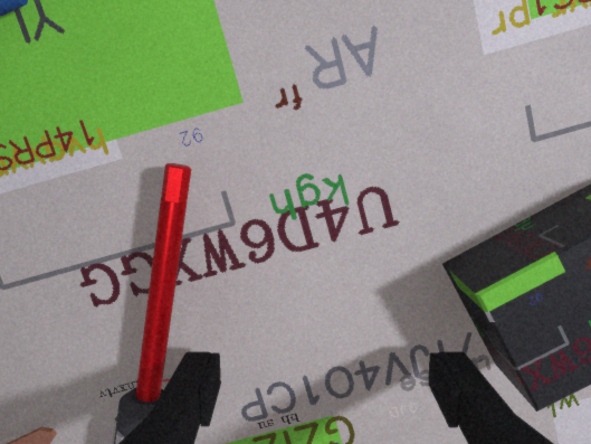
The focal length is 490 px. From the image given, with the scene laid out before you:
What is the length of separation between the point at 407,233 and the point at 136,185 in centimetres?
8.4

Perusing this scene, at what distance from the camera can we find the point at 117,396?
161 millimetres

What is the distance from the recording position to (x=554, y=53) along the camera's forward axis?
14.2 centimetres

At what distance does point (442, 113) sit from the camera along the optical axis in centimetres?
14.5

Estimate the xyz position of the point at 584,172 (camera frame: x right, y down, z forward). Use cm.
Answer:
(8.8, -1.5, 15.0)

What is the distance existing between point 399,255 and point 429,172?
27 millimetres

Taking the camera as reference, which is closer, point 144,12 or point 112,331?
point 144,12

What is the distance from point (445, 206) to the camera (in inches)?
5.94

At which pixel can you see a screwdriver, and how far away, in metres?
[158, 303], 0.141 metres

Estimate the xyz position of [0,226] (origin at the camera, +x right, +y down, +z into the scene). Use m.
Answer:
(-0.090, 0.001, 0.147)

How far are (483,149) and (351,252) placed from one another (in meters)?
0.050

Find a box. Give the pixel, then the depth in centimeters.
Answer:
(560, 291), 12.9 centimeters

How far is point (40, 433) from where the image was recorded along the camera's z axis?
0.160m

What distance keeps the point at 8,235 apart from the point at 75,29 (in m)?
0.065

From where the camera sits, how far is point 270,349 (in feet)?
0.522

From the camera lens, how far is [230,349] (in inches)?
6.24

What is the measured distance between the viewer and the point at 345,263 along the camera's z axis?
15.4 centimetres
